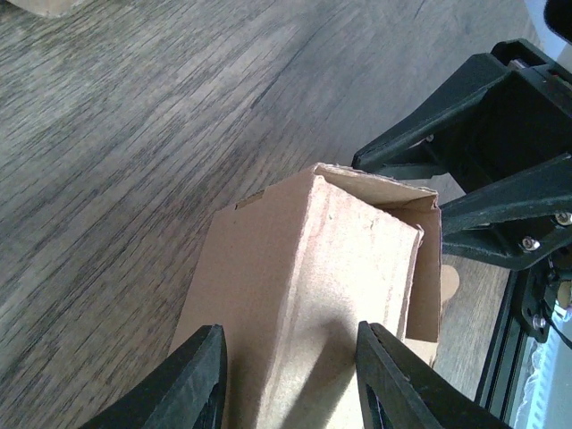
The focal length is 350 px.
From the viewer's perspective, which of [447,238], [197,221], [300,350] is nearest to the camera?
[300,350]

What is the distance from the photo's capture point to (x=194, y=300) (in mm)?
144

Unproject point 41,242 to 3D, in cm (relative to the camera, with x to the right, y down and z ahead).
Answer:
(-9.4, 0.9, 13.1)

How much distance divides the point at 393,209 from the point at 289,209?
0.046 metres

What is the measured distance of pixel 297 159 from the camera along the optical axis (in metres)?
0.206

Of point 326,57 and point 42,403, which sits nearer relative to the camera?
point 42,403

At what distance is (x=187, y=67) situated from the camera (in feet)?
0.560

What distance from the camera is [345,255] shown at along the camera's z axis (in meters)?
0.096

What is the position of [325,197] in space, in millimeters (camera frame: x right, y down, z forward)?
(10, -6, 95)

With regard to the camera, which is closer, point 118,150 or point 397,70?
point 118,150

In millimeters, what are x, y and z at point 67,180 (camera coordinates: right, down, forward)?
(-88, -15, 138)

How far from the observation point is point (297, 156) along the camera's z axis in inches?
8.11

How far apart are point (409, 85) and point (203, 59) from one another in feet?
0.574

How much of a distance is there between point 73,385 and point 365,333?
0.118m

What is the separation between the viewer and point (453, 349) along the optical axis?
0.935 feet

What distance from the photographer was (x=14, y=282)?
4.94 inches

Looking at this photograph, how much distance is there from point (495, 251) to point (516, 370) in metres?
0.263

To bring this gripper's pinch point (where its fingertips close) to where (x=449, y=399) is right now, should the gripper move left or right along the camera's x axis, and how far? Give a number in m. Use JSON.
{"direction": "right", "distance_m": 0.025}

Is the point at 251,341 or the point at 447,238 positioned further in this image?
the point at 447,238

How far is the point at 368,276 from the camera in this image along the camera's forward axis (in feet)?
0.326

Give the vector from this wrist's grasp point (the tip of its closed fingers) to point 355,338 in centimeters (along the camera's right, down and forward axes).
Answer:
(1.7, -0.2, 0.0)

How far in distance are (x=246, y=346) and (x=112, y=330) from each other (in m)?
0.080

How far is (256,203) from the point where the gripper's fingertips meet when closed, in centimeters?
5.0

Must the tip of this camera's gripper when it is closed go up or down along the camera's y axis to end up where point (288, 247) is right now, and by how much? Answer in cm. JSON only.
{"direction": "up", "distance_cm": 2.7}

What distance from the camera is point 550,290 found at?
14.51 inches

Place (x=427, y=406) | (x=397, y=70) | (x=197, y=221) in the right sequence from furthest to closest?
(x=397, y=70) > (x=197, y=221) > (x=427, y=406)

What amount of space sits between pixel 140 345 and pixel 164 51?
13.4 cm
